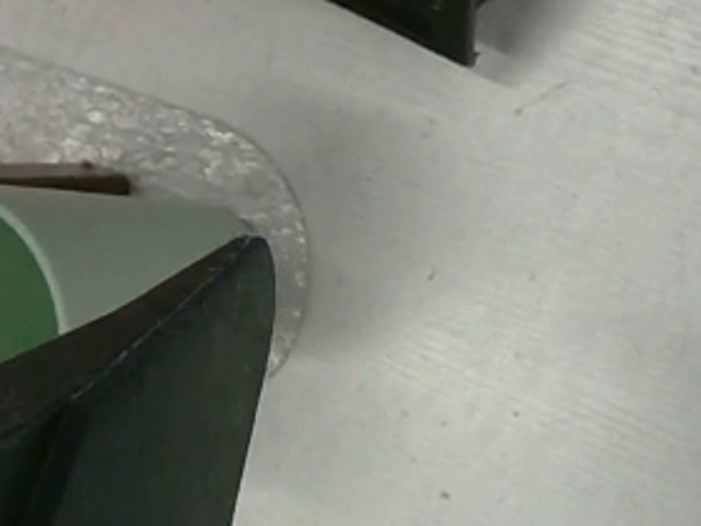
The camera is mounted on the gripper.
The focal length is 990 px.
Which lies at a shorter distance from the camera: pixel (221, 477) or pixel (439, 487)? Pixel (221, 477).
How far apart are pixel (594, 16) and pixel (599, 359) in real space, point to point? Around 12.1cm.
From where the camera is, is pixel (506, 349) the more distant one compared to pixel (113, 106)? No
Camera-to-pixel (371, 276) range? Its depth is about 37.9cm.
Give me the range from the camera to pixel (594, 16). The depth is 33.4cm.
